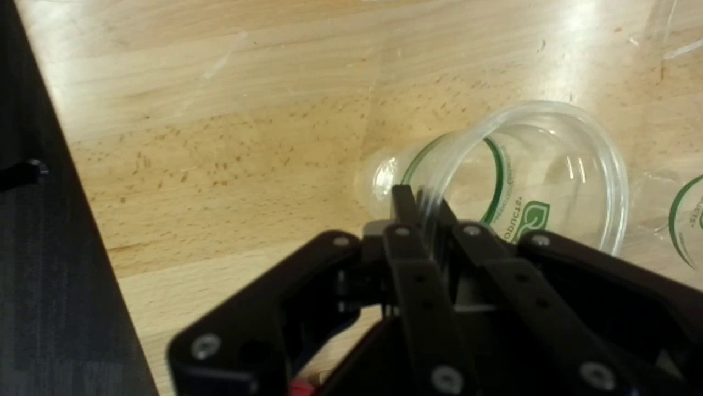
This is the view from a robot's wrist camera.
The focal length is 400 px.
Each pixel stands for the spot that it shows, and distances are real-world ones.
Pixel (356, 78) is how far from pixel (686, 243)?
Roughly 253 mm
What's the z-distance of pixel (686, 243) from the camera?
Roughly 279 mm
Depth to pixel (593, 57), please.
Roughly 251 mm
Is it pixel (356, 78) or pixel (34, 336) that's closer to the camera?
Pixel (356, 78)
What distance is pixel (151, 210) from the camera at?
Roughly 243 mm
